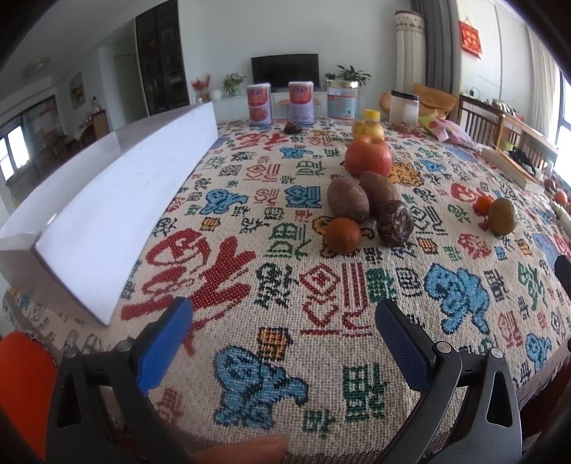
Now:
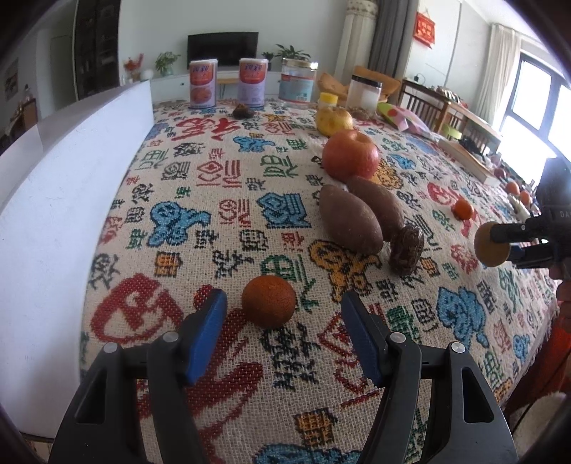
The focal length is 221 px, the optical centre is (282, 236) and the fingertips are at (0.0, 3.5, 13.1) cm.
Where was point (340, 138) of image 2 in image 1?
[356, 142]
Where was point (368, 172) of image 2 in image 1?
[379, 168]
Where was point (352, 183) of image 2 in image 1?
[361, 177]
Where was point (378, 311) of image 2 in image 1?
[358, 269]
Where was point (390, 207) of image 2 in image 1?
[382, 189]
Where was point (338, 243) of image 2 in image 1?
[337, 218]
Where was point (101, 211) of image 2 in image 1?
[169, 193]
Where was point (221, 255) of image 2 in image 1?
[248, 220]
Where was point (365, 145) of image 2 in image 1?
[376, 146]
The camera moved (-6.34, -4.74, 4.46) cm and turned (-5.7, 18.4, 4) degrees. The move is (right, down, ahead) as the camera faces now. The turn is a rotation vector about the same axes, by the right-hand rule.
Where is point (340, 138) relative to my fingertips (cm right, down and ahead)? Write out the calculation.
Same point in image 1: (356, 142)
Lens distortion: large, but it mostly cancels out here
Corrected for the turn = (356, 142) rotated by (5.7, -18.4, -4) degrees = (277, 118)
Parallax in x = 277 - 340 = -63 px
Pixels from centre = 277 - 282 = -5 px
Depth = (focal length * move right - pixels from centre * move ahead) / parallax = (221 * (-6.34) - (-5) * 4.46) / (-63) = (-1401.14 - (-22.3)) / (-63) = -1378.84 / (-63) = 21.9 cm
Right of the camera ≈ 6.3 cm
Down from the camera ≈ -10.7 cm
From the fingertips = (right, down, depth) - fingertips = (6.3, -10.7, 21.9) - (0.0, 3.5, 13.1) = (6.3, -14.2, 8.8) cm
Between the fingers? no
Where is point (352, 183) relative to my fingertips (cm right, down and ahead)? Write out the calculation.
Same point in image 1: (361, 177)
Lens distortion: small
Corrected for the turn = (361, 177) rotated by (5.7, -18.4, -4) degrees = (283, 154)
Parallax in x = 283 - 352 = -69 px
Pixels from centre = 283 - 282 = 1 px
Depth = (focal length * move right - pixels from centre * move ahead) / parallax = (221 * (-6.34) - 1 * 4.46) / (-69) = (-1401.14 - 4.46) / (-69) = -1405.6 / (-69) = 20.4 cm
Right of the camera ≈ 6.7 cm
Down from the camera ≈ -5.1 cm
From the fingertips = (right, down, depth) - fingertips = (6.7, -5.1, 20.4) - (0.0, 3.5, 13.1) = (6.7, -8.6, 7.3) cm
Between the fingers? no
